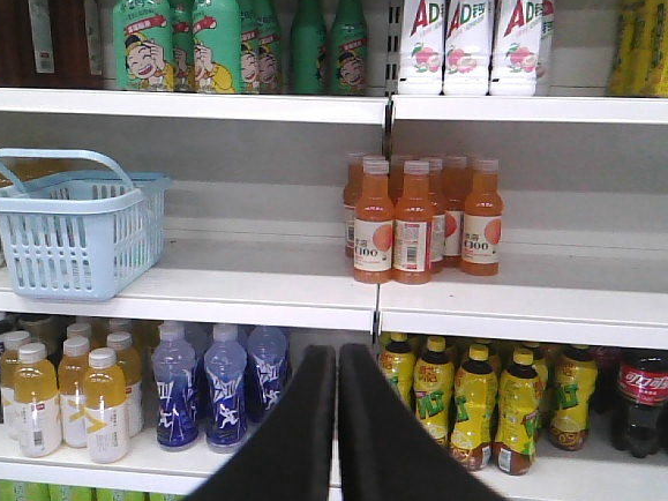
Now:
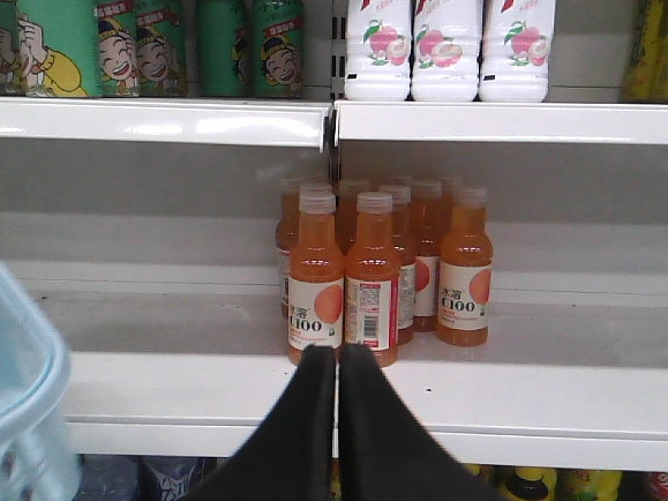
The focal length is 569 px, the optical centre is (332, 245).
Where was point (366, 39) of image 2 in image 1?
[413, 55]
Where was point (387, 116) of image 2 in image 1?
[426, 104]
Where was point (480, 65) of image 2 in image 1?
[490, 72]
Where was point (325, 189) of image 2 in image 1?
[381, 159]
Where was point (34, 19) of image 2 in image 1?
[206, 44]
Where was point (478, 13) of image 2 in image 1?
[488, 37]
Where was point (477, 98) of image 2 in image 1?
[487, 93]
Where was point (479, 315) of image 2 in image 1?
[491, 253]
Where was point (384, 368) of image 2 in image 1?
[421, 285]
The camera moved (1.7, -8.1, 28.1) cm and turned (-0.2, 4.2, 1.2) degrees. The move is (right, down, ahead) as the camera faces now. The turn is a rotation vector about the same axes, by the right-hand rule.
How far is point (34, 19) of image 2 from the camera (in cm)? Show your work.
Same point in image 1: (206, 44)
Lens distortion: small
Corrected for the turn = (206, 44) rotated by (0.2, -4.2, -1.2) degrees = (157, 41)
Disparity in x = 157 - 34 = 123 px
Pixels from centre = 157 - 332 = -175 px
Depth = (focal length * move right - pixels from centre * move ahead) / disparity = (569 * 1.7 - (-175) * 28.1) / 123 = (967.3 - (-4917.5)) / 123 = 5884.8 / 123 = 47.8 cm
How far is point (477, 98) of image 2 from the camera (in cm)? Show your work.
Same point in image 1: (487, 93)
Lens distortion: small
Corrected for the turn = (487, 93) rotated by (0.2, -4.2, -1.2) degrees = (440, 91)
Disparity in x = 440 - 477 = -37 px
Pixels from centre = 440 - 332 = 108 px
Depth = (focal length * move right - pixels from centre * move ahead) / disparity = (569 * 1.7 - 108 * 28.1) / (-37) = (967.3 - 3034.8) / (-37) = -2067.5 / (-37) = 55.9 cm
